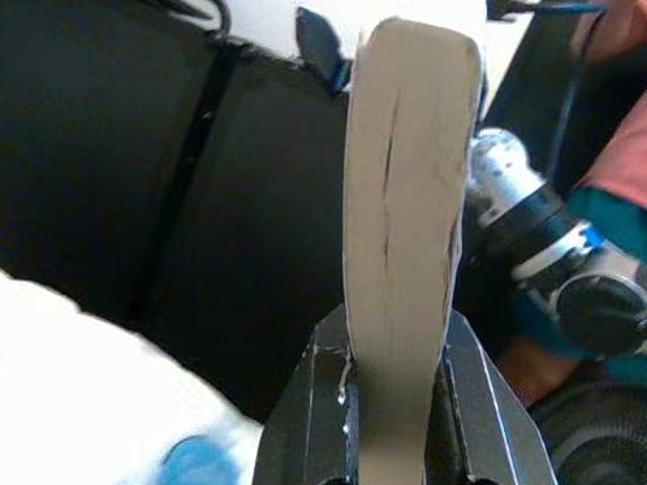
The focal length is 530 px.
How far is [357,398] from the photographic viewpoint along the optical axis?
7.9cm

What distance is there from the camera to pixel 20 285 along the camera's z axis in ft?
1.474

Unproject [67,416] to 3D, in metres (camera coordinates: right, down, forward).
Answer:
(-0.166, 0.113, 0.351)

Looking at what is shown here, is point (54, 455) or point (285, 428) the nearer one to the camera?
point (285, 428)

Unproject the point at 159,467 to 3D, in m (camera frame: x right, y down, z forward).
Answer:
(-0.106, 0.146, 0.352)

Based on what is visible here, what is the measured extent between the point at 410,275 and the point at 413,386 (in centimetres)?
1.9

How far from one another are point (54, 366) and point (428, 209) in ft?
1.272

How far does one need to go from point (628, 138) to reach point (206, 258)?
2.203ft

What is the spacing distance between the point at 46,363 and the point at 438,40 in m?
0.399

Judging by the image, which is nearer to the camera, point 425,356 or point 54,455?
point 425,356

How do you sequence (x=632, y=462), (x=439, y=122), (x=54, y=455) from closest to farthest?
(x=439, y=122), (x=54, y=455), (x=632, y=462)

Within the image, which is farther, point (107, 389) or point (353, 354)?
point (107, 389)

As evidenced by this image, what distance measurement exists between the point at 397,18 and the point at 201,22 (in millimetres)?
901

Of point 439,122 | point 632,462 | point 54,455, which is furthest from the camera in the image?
point 632,462

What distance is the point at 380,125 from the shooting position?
0.212 feet

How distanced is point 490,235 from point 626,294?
0.097 metres

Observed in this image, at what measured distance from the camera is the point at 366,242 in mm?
70

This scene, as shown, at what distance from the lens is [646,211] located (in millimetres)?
728

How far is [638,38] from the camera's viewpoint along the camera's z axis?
77.3 cm

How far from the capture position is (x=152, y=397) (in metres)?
0.385

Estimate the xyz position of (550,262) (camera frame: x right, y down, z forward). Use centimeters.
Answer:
(15.9, 1.4, 37.0)

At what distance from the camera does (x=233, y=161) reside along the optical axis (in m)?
0.851

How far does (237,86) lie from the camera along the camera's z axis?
2.730 ft
